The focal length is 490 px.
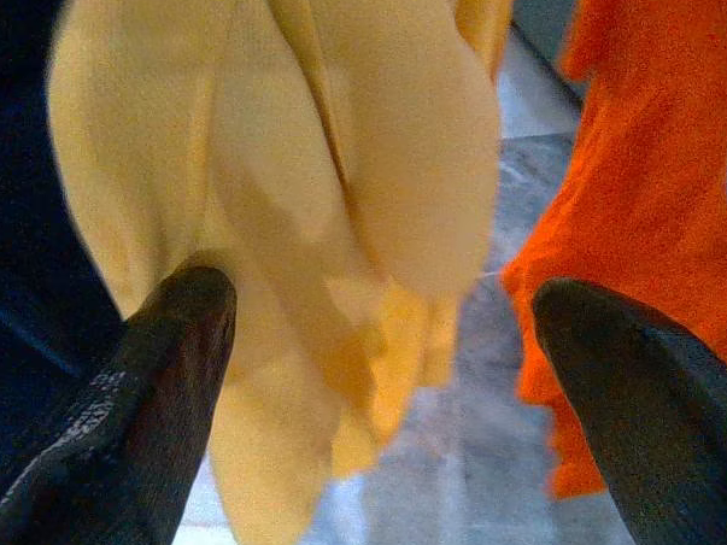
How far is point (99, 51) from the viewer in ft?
0.236

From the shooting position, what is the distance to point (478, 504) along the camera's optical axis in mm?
655

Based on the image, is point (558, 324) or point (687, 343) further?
point (558, 324)

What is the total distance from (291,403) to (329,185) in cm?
6.0

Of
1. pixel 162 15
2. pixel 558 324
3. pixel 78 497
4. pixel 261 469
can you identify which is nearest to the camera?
pixel 78 497

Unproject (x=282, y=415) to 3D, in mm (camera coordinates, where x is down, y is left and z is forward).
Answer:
(38, 22, 131)

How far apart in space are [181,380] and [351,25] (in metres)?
0.076

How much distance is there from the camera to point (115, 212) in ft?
0.284

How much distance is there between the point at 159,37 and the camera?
0.077 m

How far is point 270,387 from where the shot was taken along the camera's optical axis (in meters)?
0.123

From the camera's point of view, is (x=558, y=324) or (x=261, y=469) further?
(x=261, y=469)

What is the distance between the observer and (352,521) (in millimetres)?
635

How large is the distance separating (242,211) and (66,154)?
0.035 metres

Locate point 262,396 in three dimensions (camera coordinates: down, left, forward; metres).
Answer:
(0.031, 0.025, 0.121)

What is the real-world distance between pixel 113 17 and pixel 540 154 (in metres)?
0.994

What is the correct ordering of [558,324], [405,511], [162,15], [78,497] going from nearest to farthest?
[78,497] → [162,15] → [558,324] → [405,511]

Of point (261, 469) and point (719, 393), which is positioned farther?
point (261, 469)

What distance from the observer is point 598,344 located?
84 mm

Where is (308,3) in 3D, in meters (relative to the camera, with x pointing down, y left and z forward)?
(-0.053, 0.011, 0.095)

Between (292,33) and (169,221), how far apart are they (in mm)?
46

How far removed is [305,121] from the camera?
106 mm

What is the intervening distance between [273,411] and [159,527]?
0.056 metres

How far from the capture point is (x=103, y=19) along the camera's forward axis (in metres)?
0.071
